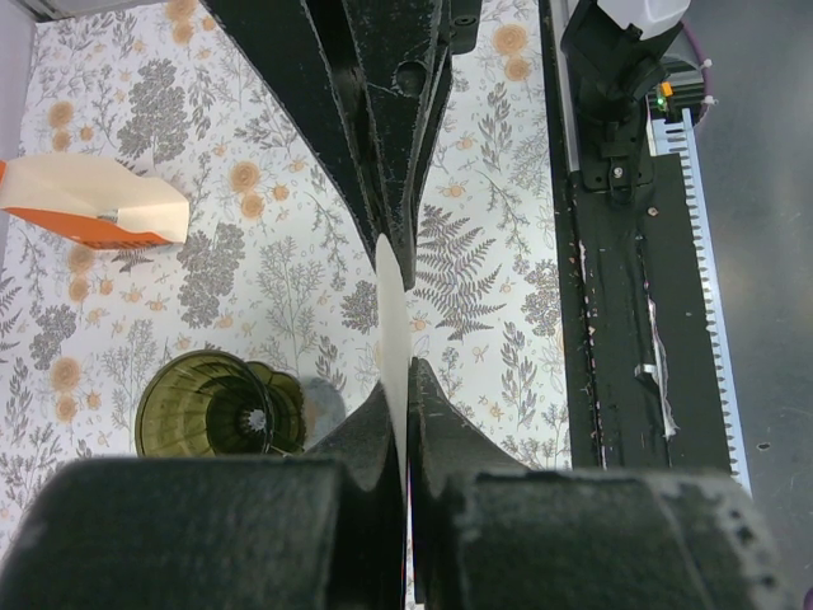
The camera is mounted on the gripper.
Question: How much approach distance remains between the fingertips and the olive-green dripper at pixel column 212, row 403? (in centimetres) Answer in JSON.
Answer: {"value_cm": 11.5}

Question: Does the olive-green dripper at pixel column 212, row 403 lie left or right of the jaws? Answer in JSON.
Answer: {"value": "left"}

